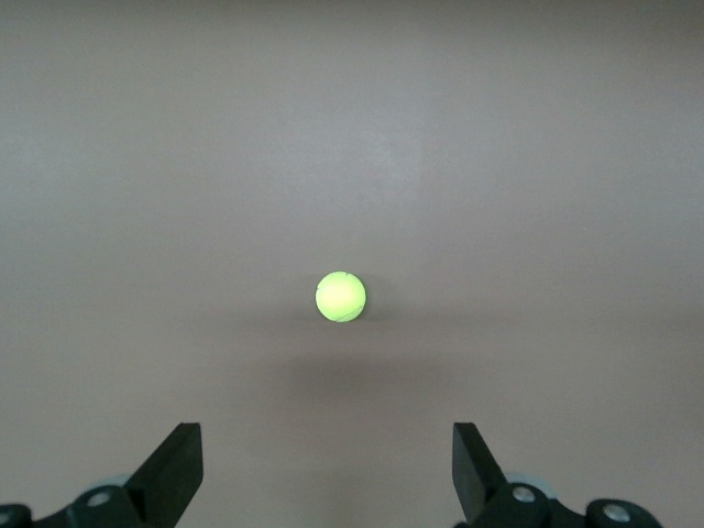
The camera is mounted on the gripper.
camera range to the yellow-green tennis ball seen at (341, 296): 54.0 cm
